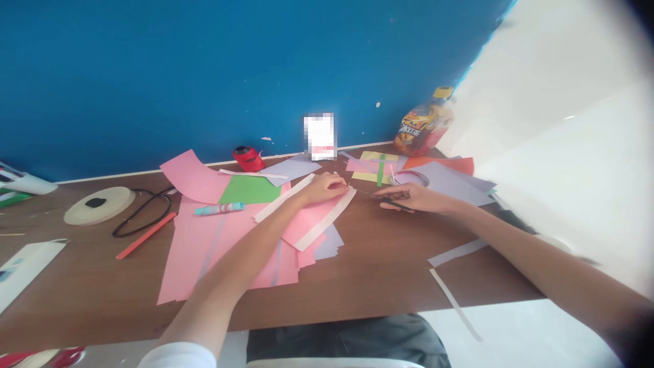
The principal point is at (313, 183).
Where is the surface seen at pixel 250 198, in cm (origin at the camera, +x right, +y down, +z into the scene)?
(-15.9, 5.0, 40.6)

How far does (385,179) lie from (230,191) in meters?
0.410

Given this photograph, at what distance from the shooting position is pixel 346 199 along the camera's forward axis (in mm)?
363

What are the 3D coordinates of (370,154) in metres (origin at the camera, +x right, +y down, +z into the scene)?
(0.175, -0.118, 0.487)

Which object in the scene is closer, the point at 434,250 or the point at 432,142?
the point at 434,250

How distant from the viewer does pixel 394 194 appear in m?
0.348

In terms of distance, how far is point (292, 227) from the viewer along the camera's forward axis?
1.096 ft

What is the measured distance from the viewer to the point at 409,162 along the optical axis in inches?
17.51

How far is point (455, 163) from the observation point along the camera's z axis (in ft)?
1.320

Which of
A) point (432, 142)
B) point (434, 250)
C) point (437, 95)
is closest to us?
point (434, 250)

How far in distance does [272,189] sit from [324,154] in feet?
0.632

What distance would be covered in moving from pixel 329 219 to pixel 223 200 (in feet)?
0.904

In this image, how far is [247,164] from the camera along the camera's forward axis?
43.8 centimetres

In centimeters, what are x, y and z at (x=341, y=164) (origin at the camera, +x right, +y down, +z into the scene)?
(8.3, -7.5, 47.1)

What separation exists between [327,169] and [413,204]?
0.819 ft

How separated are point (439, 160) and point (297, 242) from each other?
0.448 meters

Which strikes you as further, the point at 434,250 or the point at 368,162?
the point at 368,162

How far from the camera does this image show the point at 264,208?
377mm

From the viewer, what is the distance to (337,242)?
0.312m

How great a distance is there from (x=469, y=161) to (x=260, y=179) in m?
0.533

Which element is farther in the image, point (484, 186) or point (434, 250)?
point (484, 186)

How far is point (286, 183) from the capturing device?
0.433 m

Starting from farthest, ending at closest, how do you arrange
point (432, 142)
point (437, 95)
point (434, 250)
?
point (432, 142) → point (437, 95) → point (434, 250)
